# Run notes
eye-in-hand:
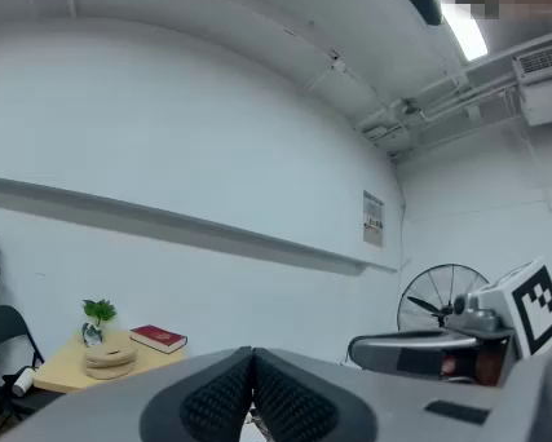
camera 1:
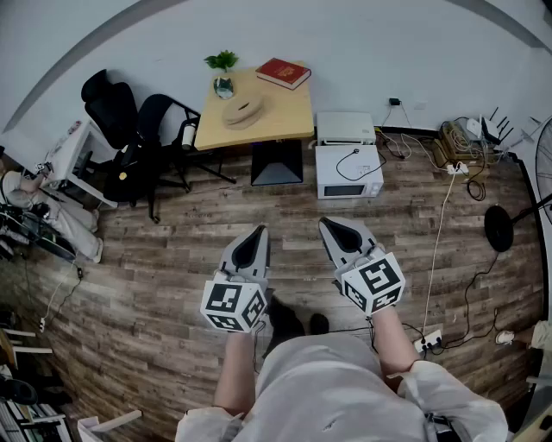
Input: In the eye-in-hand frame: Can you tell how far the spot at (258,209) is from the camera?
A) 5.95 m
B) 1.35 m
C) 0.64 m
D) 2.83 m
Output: B)
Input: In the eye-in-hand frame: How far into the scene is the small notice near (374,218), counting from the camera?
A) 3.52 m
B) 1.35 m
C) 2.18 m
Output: C)
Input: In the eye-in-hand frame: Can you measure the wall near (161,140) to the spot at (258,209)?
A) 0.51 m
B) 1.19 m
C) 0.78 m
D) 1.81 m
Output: C)
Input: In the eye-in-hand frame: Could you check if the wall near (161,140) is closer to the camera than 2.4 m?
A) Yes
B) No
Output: A)
